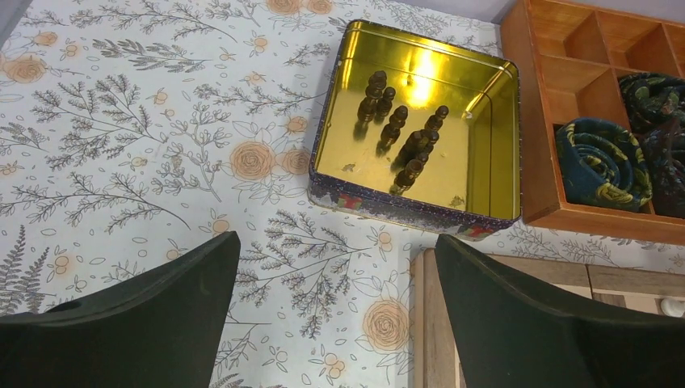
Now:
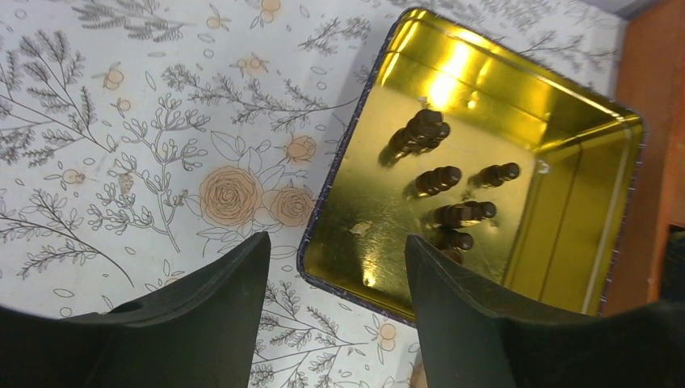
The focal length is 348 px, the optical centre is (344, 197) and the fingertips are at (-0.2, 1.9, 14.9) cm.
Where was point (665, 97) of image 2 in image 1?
[528, 54]
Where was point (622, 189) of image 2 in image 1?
[515, 108]
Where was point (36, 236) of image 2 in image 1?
[116, 203]
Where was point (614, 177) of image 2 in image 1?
[511, 112]
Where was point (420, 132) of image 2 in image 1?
[374, 91]
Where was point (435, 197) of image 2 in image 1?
[398, 140]
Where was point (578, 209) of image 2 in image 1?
[497, 146]
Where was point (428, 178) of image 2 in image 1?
[389, 126]
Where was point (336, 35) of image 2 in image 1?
[308, 54]
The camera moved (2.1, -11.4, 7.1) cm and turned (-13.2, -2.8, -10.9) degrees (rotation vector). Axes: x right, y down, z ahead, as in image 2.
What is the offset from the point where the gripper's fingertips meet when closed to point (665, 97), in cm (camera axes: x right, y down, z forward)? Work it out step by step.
Same point in image 1: (528, 54)
Lens distortion: small
With the camera's turn undone = (528, 54) rotated by (13.2, 2.8, 10.9) degrees = (611, -10)
Shift in y = -10 - 97 = -107 px
Pixels from centre = -10 - 197 = -207 px
Depth = (focal length · move down - pixels from centre · move ahead) / shift = (348 · (-11.4) - (-207) · 7.1) / (-107) = (-3967.2 - (-1469.7)) / (-107) = -2497.5 / (-107) = 23.3 cm
Right of the camera ≈ 21.8 cm
Down from the camera ≈ -6.8 cm
Offset = (right, down, depth) - fingertips = (21.8, -6.8, 23.3) - (-0.2, 1.9, 14.9) = (22.0, -8.7, 8.4) cm
Is that point where the fingertips would close? no
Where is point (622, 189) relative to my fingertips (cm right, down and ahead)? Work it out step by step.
Same point in image 1: (515, 108)
Lens distortion: small
With the camera's turn undone = (515, 108) rotated by (13.2, 2.8, 10.9) degrees = (575, 53)
Shift in y = 53 - 189 = -136 px
Pixels from centre = 53 - 197 = -144 px
Depth = (focal length · move down - pixels from centre · move ahead) / shift = (348 · (-11.4) - (-144) · 7.1) / (-136) = (-3967.2 - (-1022.4)) / (-136) = -2944.8 / (-136) = 21.7 cm
Right of the camera ≈ 17.6 cm
Down from the camera ≈ -0.5 cm
Offset = (right, down, depth) - fingertips = (17.6, -0.5, 21.7) - (-0.2, 1.9, 14.9) = (17.8, -2.4, 6.8) cm
Is that point where the fingertips would close? no
